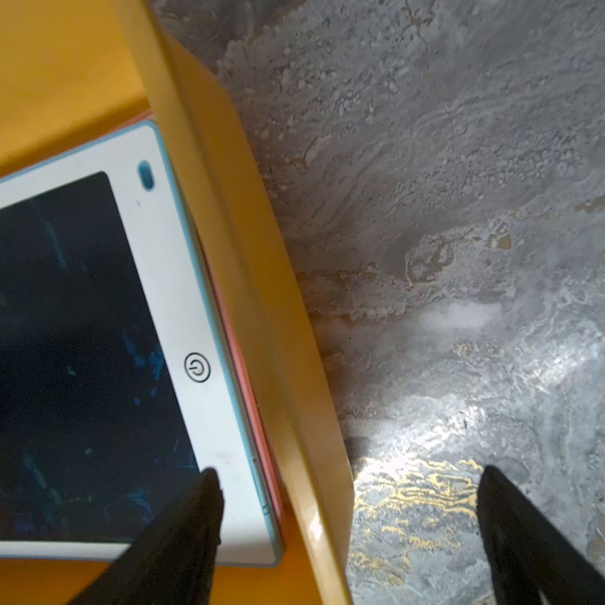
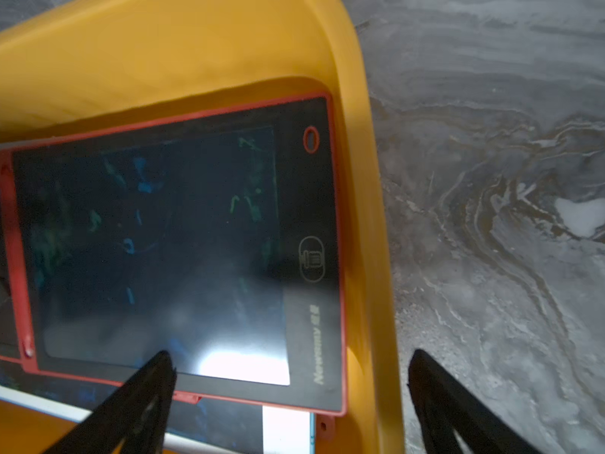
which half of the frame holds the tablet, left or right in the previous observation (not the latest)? left
